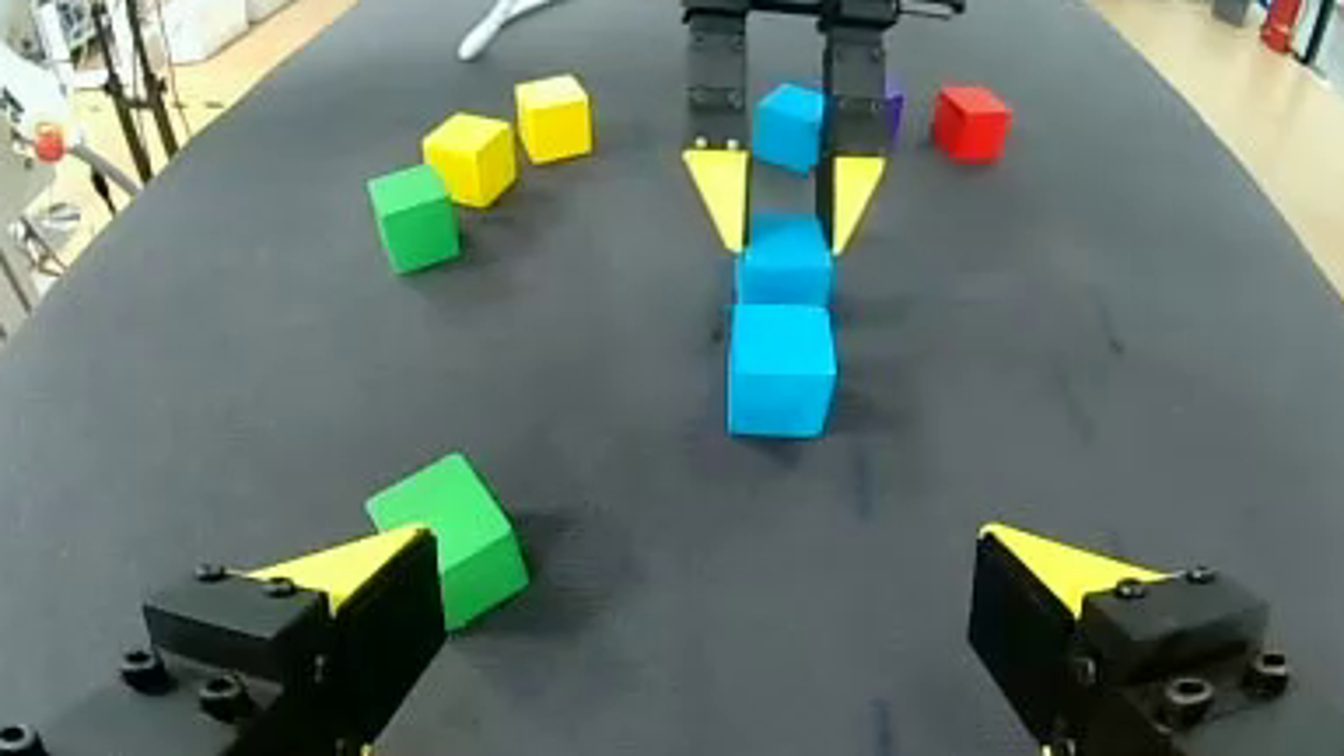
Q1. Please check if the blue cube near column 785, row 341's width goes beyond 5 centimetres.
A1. no

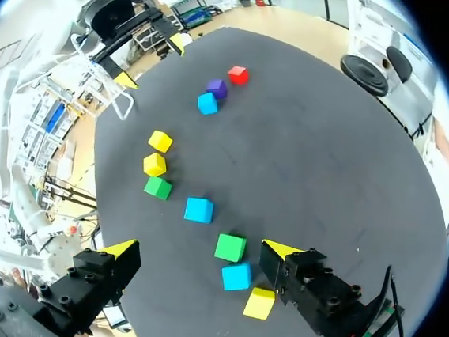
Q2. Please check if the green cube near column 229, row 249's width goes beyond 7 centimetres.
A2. no

